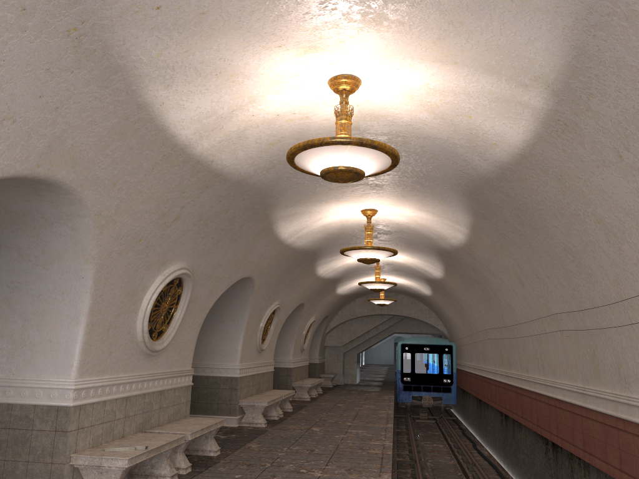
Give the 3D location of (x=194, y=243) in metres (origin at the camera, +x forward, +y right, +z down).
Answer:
(7.25, -1.64, 0.05)

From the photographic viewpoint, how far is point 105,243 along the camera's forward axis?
546 cm

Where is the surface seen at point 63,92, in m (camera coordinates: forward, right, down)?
(3.81, -1.76, -1.01)

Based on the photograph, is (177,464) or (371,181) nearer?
(177,464)

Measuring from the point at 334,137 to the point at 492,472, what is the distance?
10.7 metres

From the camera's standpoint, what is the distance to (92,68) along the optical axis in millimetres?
3801

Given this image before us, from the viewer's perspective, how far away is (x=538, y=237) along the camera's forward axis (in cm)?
678

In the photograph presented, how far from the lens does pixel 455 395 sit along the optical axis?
66.6 feet

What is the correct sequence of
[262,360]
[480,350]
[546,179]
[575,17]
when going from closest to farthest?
[575,17]
[546,179]
[262,360]
[480,350]

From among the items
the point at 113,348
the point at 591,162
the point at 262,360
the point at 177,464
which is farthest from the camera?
the point at 262,360

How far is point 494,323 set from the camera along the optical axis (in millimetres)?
12363

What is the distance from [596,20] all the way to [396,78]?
1924 millimetres

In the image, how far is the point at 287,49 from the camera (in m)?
4.46

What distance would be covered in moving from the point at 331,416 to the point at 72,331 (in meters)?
8.81

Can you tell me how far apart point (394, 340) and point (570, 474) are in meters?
54.0

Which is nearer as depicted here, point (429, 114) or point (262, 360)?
point (429, 114)

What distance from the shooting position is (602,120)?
3.99 metres

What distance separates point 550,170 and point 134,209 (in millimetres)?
4063

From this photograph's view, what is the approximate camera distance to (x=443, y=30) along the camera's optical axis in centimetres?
403

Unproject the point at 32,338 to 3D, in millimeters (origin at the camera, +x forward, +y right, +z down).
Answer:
(5675, -2941, 1021)

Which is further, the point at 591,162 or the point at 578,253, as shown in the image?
the point at 578,253

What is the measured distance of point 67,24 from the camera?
3377 mm

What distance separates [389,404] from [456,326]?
4.27 meters
